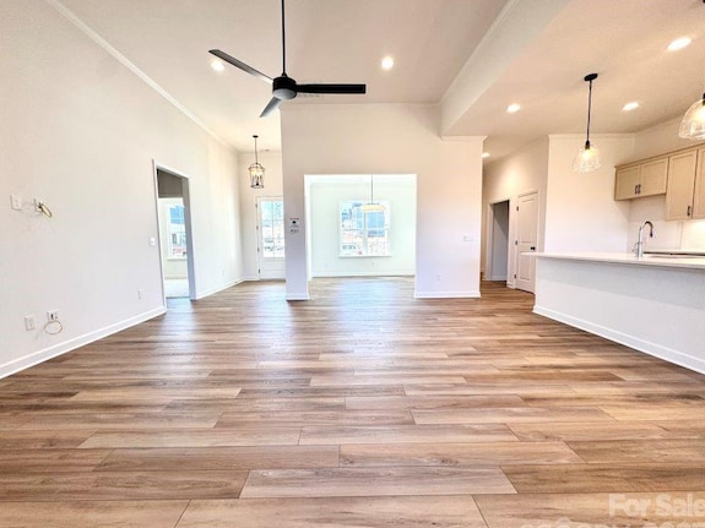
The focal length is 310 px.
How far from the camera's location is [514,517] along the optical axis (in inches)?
47.5

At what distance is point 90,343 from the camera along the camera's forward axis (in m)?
3.33

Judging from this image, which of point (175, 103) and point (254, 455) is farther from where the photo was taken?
point (175, 103)

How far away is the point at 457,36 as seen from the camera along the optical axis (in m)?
3.72

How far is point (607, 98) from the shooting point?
429 centimetres

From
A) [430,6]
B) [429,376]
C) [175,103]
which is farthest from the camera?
[175,103]

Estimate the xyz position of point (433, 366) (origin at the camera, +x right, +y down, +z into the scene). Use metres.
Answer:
(0.70, 0.90, 2.67)

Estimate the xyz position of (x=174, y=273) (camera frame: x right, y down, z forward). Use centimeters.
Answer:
(-581, 33, 984)

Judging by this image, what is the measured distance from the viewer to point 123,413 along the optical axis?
1941 millimetres

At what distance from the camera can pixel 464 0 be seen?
314 cm

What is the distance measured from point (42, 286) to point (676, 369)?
571 cm

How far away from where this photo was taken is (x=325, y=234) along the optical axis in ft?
31.1

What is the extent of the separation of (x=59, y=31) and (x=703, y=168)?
26.9 feet

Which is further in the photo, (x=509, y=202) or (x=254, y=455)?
(x=509, y=202)

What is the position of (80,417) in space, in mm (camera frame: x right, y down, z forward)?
(-1752, 987, 1897)

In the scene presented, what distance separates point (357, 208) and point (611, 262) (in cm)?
689

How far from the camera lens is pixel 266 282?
8.29 m

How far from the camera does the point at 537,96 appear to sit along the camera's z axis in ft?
13.6

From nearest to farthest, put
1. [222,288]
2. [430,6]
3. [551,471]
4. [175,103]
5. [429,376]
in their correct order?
[551,471] < [429,376] < [430,6] < [175,103] < [222,288]

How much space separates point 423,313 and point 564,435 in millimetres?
2963

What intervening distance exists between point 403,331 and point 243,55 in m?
4.02

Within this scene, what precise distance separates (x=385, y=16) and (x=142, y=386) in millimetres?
4235

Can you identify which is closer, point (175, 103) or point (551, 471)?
point (551, 471)
